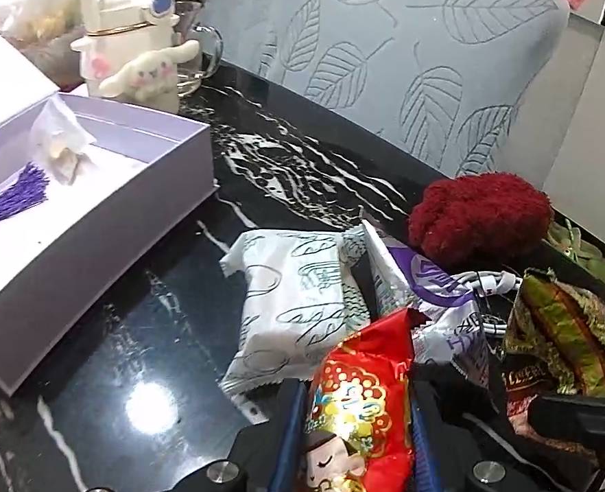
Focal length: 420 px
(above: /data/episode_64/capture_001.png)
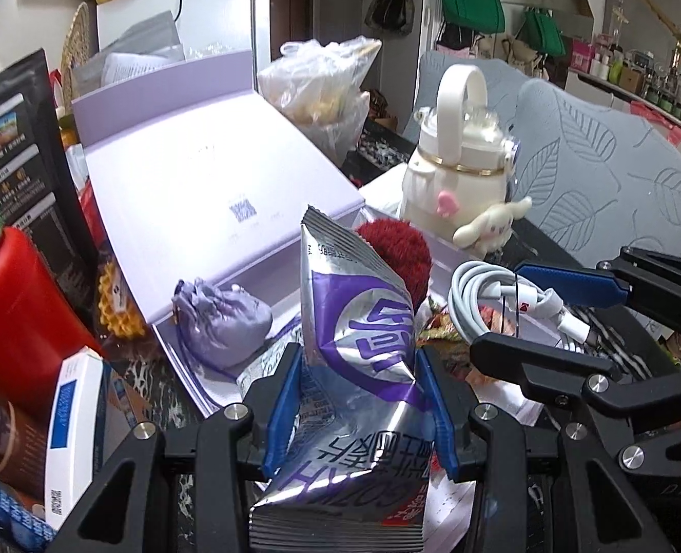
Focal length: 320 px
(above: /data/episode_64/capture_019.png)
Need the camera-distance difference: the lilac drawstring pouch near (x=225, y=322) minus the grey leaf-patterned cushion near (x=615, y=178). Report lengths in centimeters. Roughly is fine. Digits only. -14
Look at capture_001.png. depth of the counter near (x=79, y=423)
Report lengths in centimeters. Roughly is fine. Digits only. 19
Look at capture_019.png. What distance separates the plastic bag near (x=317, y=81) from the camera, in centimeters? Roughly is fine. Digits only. 34
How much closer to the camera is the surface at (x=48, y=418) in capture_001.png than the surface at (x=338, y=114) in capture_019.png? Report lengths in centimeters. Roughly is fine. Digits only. 22
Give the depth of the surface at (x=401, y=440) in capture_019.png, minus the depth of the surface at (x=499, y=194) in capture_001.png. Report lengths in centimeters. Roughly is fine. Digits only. -18
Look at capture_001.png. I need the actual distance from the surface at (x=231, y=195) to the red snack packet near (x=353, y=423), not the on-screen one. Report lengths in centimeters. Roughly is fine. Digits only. 26
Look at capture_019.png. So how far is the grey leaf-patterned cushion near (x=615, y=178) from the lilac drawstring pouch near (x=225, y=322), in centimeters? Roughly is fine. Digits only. 56
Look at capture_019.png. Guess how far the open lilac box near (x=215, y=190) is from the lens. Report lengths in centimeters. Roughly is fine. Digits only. 25
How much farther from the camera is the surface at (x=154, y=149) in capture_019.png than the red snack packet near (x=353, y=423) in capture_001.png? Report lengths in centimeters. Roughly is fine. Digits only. 16
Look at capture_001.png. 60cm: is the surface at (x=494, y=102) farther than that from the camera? No
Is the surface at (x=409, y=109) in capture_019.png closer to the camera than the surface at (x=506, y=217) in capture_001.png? No
